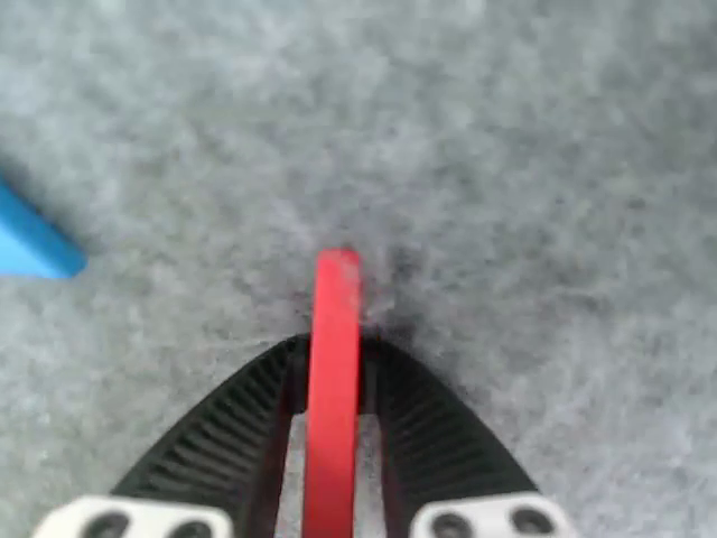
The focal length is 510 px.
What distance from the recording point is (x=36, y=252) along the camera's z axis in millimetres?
119

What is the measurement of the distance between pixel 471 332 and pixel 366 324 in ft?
0.09

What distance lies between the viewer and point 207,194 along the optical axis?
0.12 m

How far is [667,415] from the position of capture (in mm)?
140

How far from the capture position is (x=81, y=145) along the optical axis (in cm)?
11.6

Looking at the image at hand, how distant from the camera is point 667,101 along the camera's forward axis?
0.10 m

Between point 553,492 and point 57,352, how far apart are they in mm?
151

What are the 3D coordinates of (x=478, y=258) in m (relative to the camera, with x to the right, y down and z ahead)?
(0.030, -0.001, 0.123)

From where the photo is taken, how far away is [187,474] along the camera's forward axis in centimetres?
8.3

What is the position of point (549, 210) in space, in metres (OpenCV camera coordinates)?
(0.045, -0.012, 0.116)

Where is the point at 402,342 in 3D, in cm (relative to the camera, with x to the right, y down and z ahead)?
(1.3, 2.1, 13.6)

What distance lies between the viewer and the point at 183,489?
0.08 m

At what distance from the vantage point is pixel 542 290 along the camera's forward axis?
126 mm

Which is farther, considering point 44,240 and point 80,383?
point 80,383

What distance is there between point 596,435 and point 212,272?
115 millimetres

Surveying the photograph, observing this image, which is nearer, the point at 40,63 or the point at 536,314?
the point at 40,63

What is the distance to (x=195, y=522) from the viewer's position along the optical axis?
74 mm

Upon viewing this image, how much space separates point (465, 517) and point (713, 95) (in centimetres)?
9.5

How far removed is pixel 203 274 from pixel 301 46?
0.06 meters

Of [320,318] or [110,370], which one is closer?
[320,318]

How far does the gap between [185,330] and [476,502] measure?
9.0 centimetres
